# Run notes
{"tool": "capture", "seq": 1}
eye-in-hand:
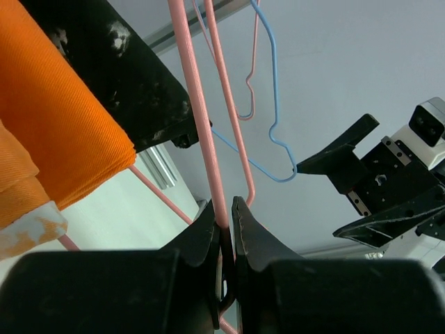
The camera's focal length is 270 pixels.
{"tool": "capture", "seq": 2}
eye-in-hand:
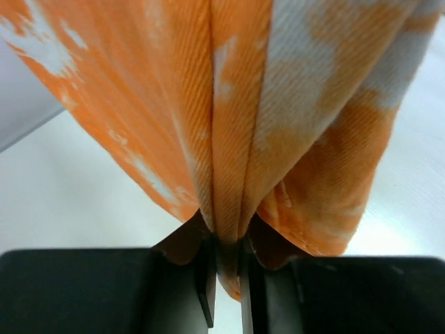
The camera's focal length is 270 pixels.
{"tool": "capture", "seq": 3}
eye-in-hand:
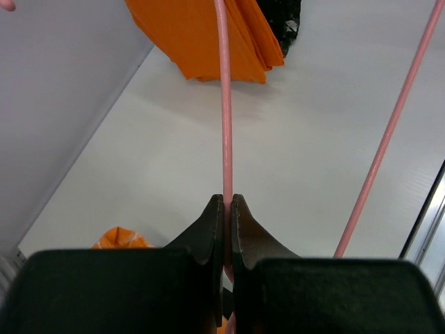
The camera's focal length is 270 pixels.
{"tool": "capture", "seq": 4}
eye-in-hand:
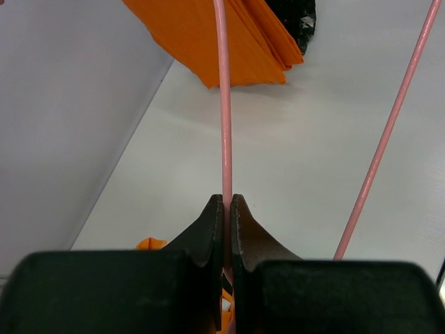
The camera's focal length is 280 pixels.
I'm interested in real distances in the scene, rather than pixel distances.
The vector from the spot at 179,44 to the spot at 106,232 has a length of forty-seven centimetres.
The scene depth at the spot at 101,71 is sixty-eight centimetres.
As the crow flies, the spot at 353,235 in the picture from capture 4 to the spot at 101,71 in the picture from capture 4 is sixty-five centimetres.
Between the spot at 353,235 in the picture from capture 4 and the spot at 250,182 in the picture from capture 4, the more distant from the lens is the spot at 250,182 in the picture from capture 4.
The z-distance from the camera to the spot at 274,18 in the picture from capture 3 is forty-nine centimetres.
